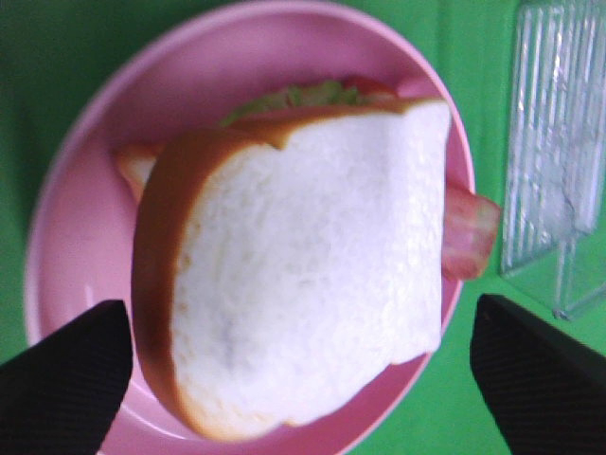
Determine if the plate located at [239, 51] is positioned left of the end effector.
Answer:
Yes.
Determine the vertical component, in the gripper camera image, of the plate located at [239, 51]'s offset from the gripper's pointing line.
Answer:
2.5 inches up.
